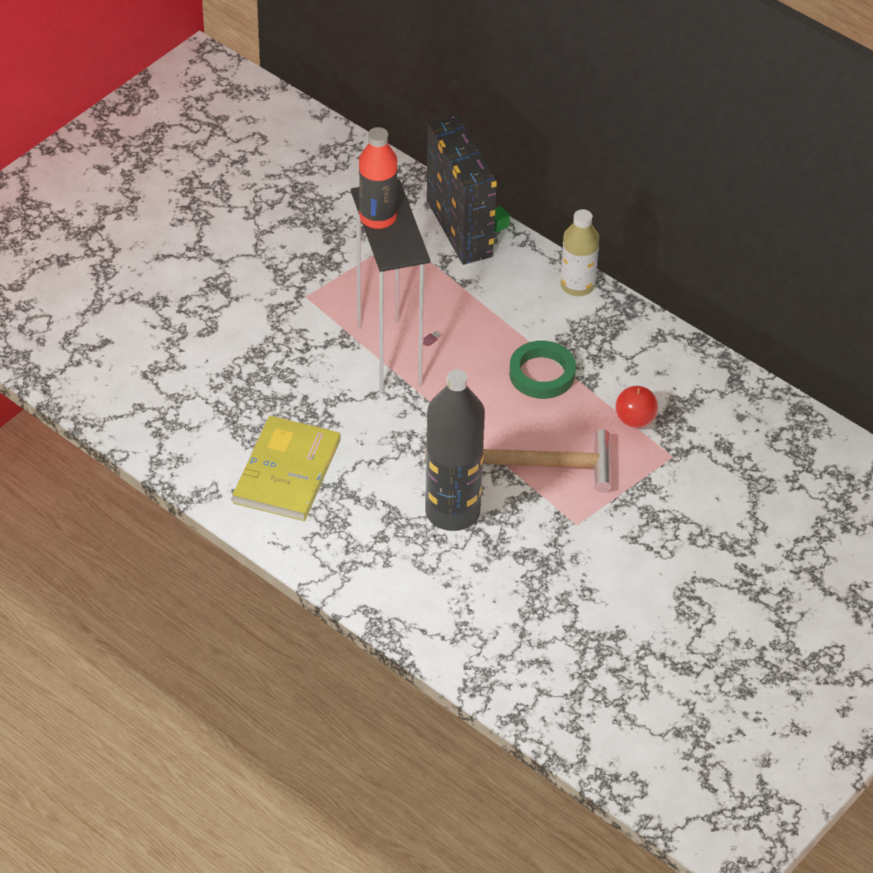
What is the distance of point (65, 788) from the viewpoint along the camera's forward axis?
4.594m

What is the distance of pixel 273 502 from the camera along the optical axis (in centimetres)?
420.2

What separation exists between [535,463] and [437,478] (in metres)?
0.223

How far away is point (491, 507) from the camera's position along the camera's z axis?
13.878 ft

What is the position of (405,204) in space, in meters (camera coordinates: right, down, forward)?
(-0.049, -0.367, 4.237)

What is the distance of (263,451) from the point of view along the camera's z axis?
4.270m

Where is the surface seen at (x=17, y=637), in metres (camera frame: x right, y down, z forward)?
(-0.751, 0.361, 4.804)

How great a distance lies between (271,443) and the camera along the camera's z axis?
14.051ft

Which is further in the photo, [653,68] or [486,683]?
[653,68]

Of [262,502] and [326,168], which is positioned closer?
[262,502]

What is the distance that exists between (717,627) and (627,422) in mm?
410

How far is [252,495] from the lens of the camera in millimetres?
4211

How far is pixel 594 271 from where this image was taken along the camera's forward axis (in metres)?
4.516

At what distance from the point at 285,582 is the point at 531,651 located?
398mm

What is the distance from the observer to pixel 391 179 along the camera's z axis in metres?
4.133

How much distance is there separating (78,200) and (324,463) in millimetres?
761

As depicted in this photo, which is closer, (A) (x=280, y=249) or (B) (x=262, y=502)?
(B) (x=262, y=502)
